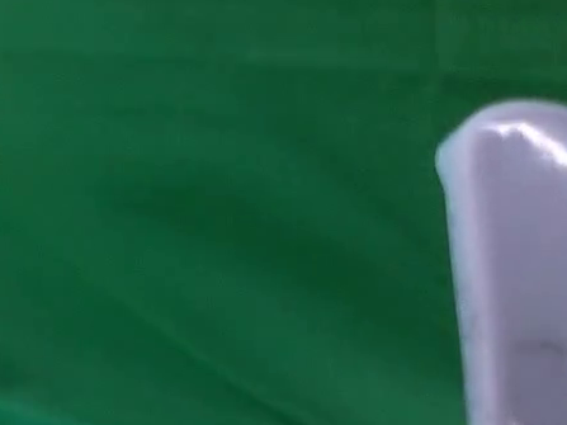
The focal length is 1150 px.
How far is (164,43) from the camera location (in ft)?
1.067

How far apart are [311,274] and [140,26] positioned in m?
0.087

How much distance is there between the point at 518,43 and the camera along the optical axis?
0.955ft

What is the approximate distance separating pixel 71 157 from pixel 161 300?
0.173 ft

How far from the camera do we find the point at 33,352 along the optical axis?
37.8cm

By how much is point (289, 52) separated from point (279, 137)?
24 mm

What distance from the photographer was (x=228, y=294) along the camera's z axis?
352mm

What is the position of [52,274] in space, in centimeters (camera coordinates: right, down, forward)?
(-7.5, 2.0, 37.0)

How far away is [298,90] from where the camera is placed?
316 millimetres

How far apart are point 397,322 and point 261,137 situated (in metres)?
0.066

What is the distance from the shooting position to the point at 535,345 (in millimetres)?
116

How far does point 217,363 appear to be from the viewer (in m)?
0.357

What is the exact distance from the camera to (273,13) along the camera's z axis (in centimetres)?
31.1

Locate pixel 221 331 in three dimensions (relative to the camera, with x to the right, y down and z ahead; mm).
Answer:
(-19, 37, 356)

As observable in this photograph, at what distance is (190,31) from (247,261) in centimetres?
7.1

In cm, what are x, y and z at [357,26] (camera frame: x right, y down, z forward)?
(1.8, -4.8, 30.4)

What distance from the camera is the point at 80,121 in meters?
0.346
